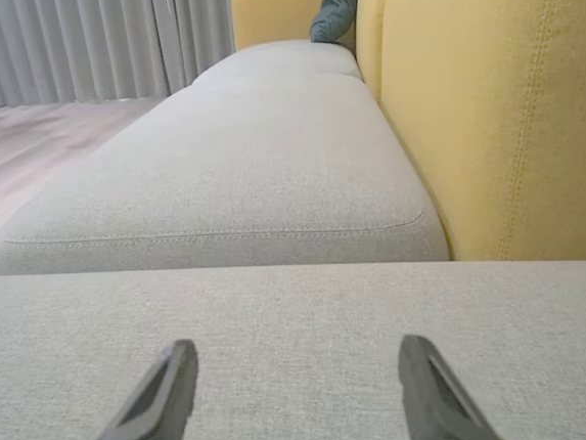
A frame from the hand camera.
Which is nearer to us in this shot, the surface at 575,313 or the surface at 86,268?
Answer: The closer one is the surface at 575,313.
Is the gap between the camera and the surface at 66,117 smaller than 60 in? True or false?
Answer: false
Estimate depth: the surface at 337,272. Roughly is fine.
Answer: 15 in or so.
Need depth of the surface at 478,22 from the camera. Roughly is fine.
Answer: 22 in, roughly.
